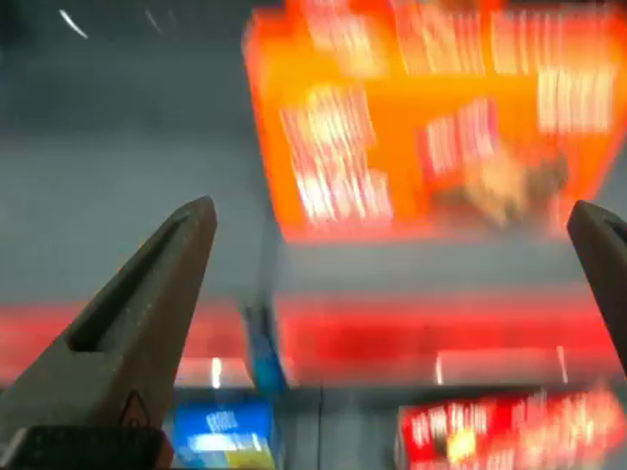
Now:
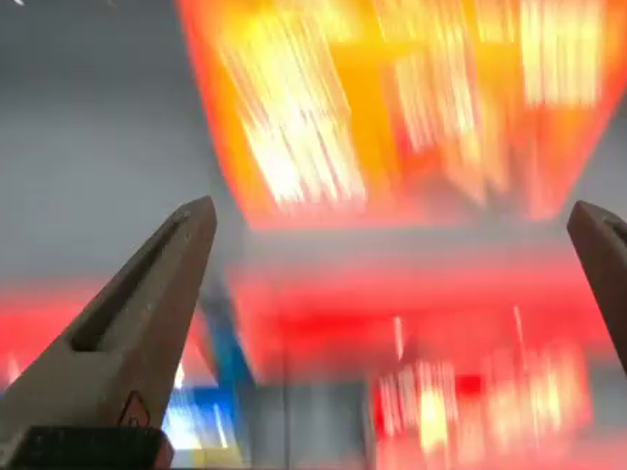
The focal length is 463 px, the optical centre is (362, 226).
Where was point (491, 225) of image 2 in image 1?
[509, 248]
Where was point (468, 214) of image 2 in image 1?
[488, 237]
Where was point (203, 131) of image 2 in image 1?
[251, 158]
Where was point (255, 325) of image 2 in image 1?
[290, 332]
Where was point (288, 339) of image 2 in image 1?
[318, 346]
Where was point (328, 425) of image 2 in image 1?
[360, 442]
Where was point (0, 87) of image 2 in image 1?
[83, 119]
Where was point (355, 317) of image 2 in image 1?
[380, 328]
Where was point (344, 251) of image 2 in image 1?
[371, 267]
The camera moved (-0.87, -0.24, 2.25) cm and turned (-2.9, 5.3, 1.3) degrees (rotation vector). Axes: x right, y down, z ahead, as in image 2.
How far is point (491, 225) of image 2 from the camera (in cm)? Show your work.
Match in image 1: (509, 248)
Lens distortion: small
With the camera's turn undone = (509, 248) rotated by (2.9, -5.3, -1.3) degrees = (463, 222)
Disparity in x = 463 - 491 = -28 px
Pixels from centre = 463 - 362 = 101 px
Depth = (focal length * move right - pixels from centre * move ahead) / disparity = (463 * (-0.87) - 101 * 2.25) / (-28) = (-402.81 - 227.25) / (-28) = -630.06 / (-28) = 22.5 cm
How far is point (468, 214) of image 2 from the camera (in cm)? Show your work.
Match in image 1: (488, 237)
Lens distortion: small
With the camera's turn undone = (488, 237) rotated by (2.9, -5.3, -1.3) degrees = (443, 211)
Disparity in x = 443 - 468 = -25 px
Pixels from centre = 443 - 362 = 81 px
Depth = (focal length * move right - pixels from centre * move ahead) / disparity = (463 * (-0.87) - 81 * 2.25) / (-25) = (-402.81 - 182.25) / (-25) = -585.06 / (-25) = 23.4 cm
